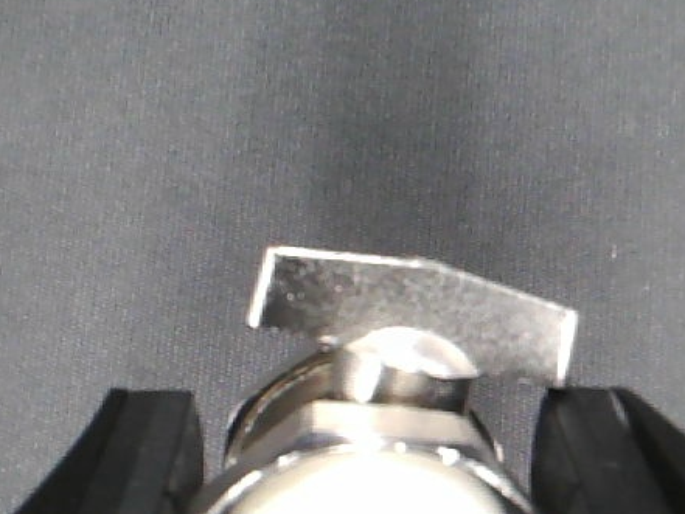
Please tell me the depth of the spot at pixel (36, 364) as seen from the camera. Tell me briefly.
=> 28.9 centimeters from the camera.
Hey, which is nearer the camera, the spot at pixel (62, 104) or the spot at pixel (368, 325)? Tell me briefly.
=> Looks like the spot at pixel (368, 325).
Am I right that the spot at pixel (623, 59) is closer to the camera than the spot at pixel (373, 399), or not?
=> no
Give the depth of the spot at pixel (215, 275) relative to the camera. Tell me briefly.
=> The spot at pixel (215, 275) sits about 29.2 centimeters away.
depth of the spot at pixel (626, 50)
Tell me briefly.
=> Roughly 29.8 centimeters.
